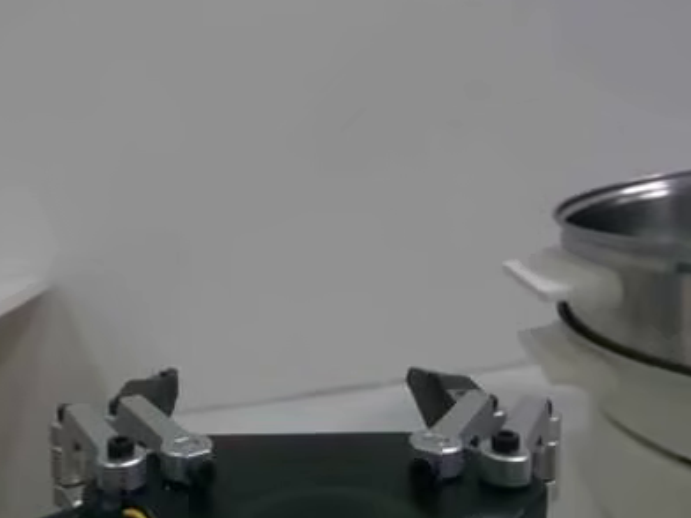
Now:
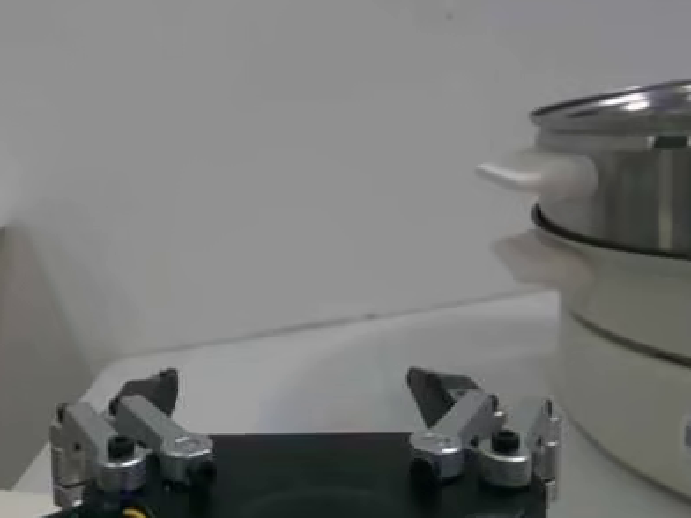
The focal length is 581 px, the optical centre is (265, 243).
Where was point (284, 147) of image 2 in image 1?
[313, 216]
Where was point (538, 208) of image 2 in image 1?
[564, 303]
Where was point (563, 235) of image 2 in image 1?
[589, 337]
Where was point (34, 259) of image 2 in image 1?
[70, 322]
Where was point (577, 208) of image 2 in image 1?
[602, 314]
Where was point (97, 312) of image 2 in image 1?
[130, 373]
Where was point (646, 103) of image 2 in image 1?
[666, 191]
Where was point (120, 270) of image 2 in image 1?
[153, 333]
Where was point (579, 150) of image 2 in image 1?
[603, 261]
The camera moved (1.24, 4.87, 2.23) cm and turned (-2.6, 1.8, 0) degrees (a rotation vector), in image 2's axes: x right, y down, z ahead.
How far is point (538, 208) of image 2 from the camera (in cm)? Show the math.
Match in image 1: (564, 303)
Lens distortion: small
Corrected for the turn = (564, 303) rotated by (2.6, -1.8, 0) degrees = (540, 276)
Disparity in y = 276 − 208 = 68 px
Pixels from centre = 276 − 243 = 33 px
Depth = (focal length × move down − pixels from centre × move ahead) ÷ disparity = (581 × 4.87 − 33 × 2.23) ÷ 68 = (2829.47 − 73.59) ÷ 68 = 2755.88 ÷ 68 = 40.5 cm
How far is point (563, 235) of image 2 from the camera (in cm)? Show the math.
Match in image 1: (589, 337)
Lens distortion: small
Corrected for the turn = (589, 337) rotated by (2.6, -1.8, 0) degrees = (564, 309)
Disparity in y = 309 − 235 = 74 px
Pixels from centre = 309 − 243 = 66 px
Depth = (focal length × move down − pixels from centre × move ahead) ÷ disparity = (581 × 4.87 − 66 × 2.23) ÷ 74 = (2829.47 − 147.18) ÷ 74 = 2682.29 ÷ 74 = 36.2 cm
